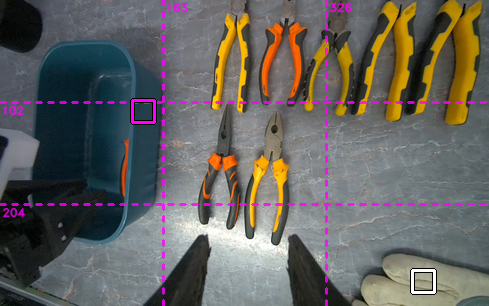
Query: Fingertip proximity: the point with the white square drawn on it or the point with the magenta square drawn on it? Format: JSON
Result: {"answer": "point with the magenta square drawn on it"}
